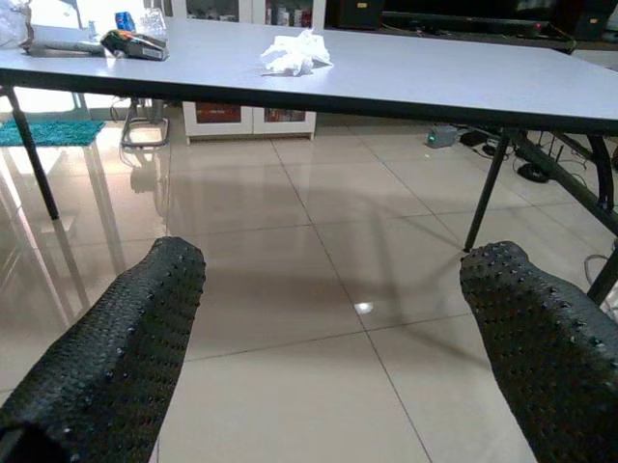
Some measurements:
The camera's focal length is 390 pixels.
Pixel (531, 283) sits 7.7 cm from the camera.
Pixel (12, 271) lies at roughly 114.4 cm from the camera.
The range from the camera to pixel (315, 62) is 68.5 cm.
